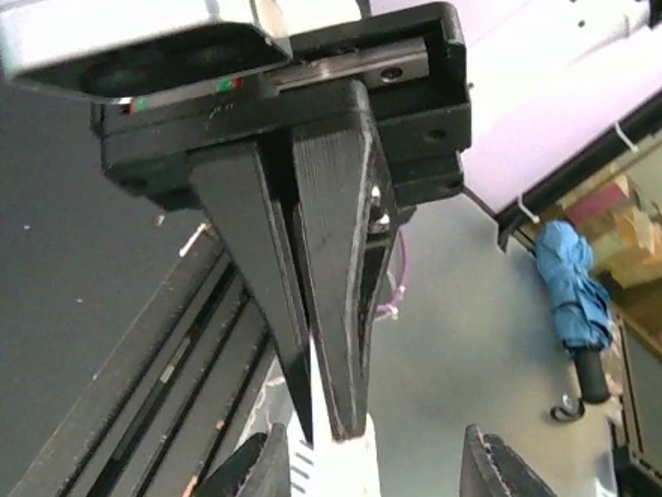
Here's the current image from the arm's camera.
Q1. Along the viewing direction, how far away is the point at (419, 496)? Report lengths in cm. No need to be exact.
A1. The camera is 48 cm from the point at (419, 496).

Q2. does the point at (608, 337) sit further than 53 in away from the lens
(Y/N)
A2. N.

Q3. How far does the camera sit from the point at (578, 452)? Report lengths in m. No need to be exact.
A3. About 0.65 m from the camera.

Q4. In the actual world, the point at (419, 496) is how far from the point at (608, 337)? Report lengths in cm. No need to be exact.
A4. It comes to 39 cm.

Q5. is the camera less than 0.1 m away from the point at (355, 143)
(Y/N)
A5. N.

